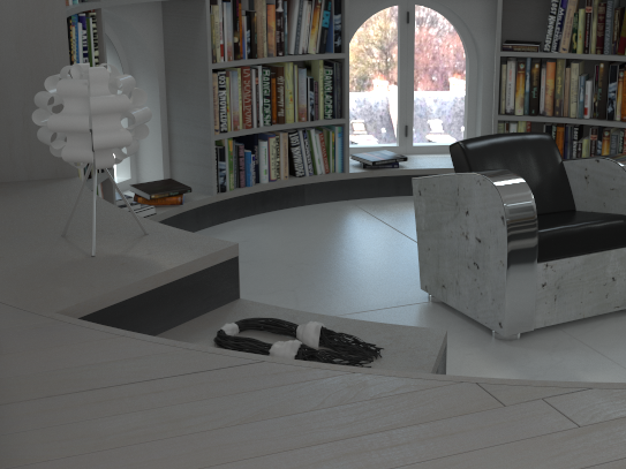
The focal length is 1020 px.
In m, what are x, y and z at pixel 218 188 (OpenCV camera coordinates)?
(-0.53, -0.26, 5.81)

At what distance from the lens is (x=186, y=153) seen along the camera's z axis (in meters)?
5.81

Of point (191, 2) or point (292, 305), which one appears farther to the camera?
point (191, 2)

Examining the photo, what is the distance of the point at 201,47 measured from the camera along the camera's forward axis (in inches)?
218

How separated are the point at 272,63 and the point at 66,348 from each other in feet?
13.0

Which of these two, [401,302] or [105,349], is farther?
[401,302]

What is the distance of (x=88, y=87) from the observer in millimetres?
3031

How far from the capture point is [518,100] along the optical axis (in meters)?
6.21

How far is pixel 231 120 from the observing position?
19.0ft

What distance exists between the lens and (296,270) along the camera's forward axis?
5008mm

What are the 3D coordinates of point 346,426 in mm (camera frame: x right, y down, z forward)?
(63, 359, 1910)

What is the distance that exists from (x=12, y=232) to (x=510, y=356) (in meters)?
1.91

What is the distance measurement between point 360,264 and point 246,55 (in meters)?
1.47

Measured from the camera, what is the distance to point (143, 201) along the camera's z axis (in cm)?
550

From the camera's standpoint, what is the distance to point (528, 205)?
13.0 feet

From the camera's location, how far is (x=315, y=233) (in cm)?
562

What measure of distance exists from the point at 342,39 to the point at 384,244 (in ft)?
4.57

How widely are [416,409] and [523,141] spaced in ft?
9.27

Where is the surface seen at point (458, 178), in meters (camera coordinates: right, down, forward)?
(0.60, -0.23, 4.20)

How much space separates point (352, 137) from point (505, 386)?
30842 mm

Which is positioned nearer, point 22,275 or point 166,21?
point 22,275

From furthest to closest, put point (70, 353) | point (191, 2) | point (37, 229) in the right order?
point (191, 2) → point (37, 229) → point (70, 353)

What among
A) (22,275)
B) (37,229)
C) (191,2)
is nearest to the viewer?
(22,275)
